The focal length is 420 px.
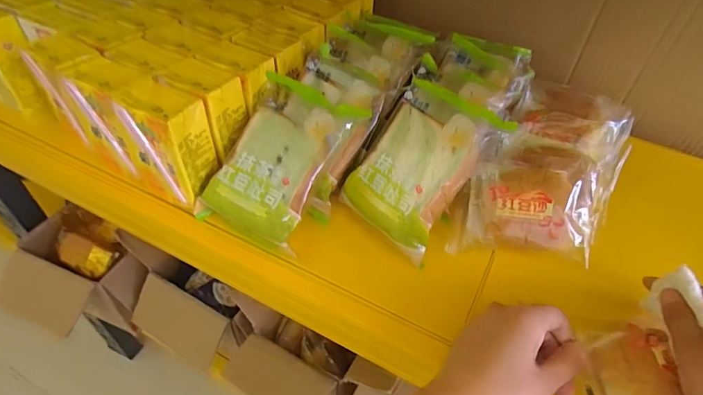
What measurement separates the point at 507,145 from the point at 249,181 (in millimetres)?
262

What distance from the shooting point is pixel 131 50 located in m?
0.41

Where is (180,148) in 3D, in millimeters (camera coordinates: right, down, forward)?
(-142, -41, 355)

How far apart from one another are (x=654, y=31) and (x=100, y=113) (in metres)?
0.59

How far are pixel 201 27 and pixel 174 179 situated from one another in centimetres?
17.8

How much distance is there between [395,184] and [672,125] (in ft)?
1.38

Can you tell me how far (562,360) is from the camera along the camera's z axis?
0.28 metres

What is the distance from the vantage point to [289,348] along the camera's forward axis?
0.57 m

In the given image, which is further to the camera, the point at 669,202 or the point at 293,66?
the point at 669,202

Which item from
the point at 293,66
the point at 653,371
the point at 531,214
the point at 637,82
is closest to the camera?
the point at 653,371

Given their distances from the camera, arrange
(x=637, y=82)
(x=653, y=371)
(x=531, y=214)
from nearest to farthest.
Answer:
1. (x=653, y=371)
2. (x=531, y=214)
3. (x=637, y=82)

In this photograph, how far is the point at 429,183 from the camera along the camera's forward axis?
0.36 metres

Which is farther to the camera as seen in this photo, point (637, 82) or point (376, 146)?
point (637, 82)

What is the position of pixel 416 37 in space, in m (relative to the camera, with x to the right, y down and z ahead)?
(0.072, -0.177, 0.458)

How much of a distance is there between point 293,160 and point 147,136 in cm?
12.2

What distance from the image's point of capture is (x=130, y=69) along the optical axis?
0.38m

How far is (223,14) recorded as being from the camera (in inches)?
18.72

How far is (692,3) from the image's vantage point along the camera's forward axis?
431mm

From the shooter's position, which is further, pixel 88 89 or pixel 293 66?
pixel 293 66

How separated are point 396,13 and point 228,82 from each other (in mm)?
408

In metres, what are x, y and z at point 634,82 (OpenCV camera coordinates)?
(0.361, -0.147, 0.516)

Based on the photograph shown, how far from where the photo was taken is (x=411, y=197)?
1.183 ft

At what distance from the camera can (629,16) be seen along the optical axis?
47.2 centimetres
